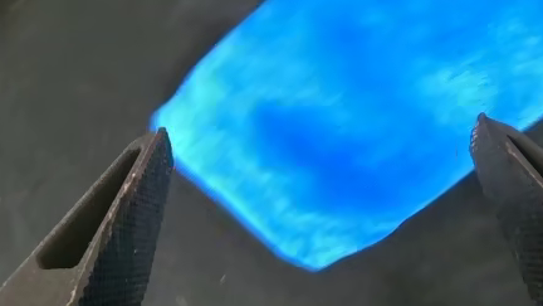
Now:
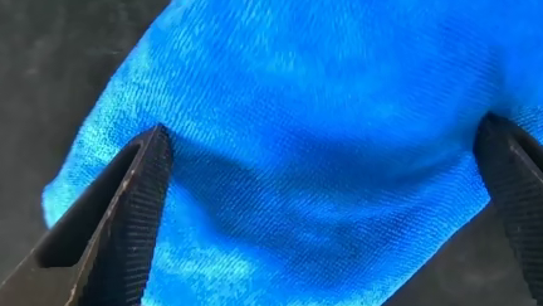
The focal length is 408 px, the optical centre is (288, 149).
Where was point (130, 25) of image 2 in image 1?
out of view
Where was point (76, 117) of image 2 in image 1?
[191, 63]
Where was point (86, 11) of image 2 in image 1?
out of view
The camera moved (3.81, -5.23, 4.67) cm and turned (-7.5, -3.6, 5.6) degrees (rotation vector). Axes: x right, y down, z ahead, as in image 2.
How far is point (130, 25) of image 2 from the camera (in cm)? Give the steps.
Same point in image 1: out of view, so can't triangulate
Estimated depth: about 13.0 cm
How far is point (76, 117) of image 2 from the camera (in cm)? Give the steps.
Same point in image 1: (191, 63)
Lens distortion: small
Without the rotation = (191, 63) rotated by (7.5, 3.6, -5.6) degrees = (204, 16)
Shift in x = 204 - 76 = 128 px
Pixels from centre = 204 - 288 = -84 px
Depth = (focal length * move right - pixels from centre * move ahead) / shift = (408 * 3.81 - (-84) * 4.67) / 128 = (1554.48 - (-392.28)) / 128 = 1946.76 / 128 = 15.2 cm
